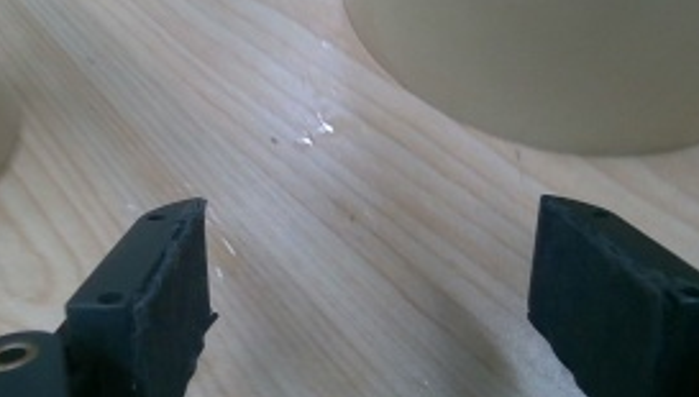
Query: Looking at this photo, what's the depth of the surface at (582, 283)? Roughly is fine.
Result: About 8cm.
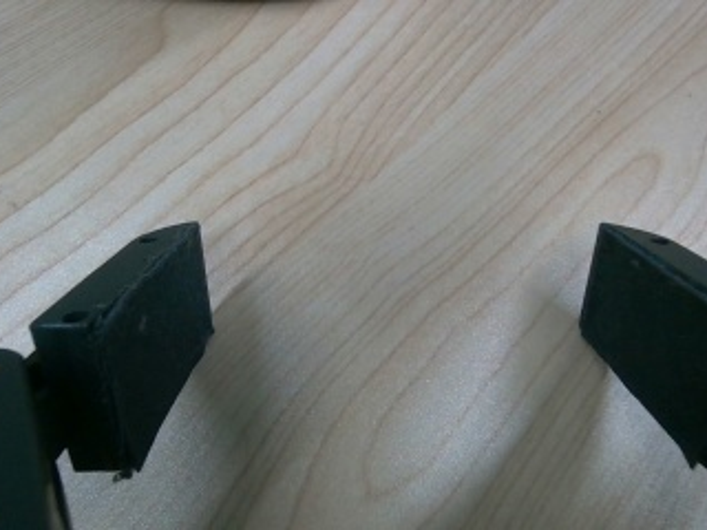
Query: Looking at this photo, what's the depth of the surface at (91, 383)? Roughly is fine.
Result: About 6cm.
